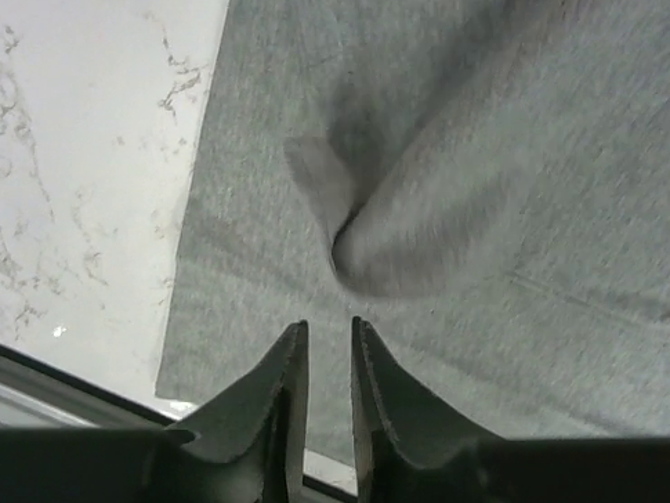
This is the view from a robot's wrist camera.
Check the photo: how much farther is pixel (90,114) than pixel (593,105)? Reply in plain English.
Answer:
About 3.6cm further away.
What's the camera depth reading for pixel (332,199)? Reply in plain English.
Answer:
I'd say 23.9cm.
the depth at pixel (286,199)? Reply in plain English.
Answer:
Pixel (286,199) sits about 24.3cm away.
